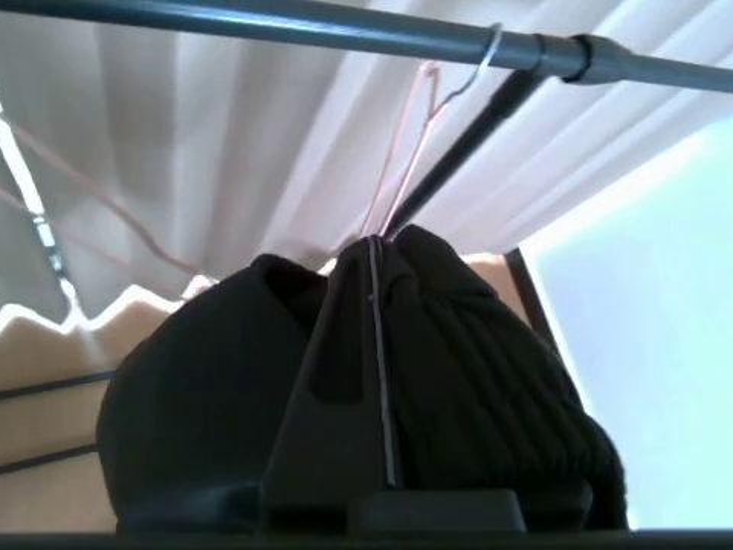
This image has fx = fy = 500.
nearer item, the spot at <112, 237> vs the spot at <0, 353>: the spot at <112, 237>
nearer item, the spot at <509, 291> vs the spot at <9, 122>: the spot at <9, 122>
nearer item, the spot at <570, 342> vs the spot at <701, 278>: the spot at <701, 278>
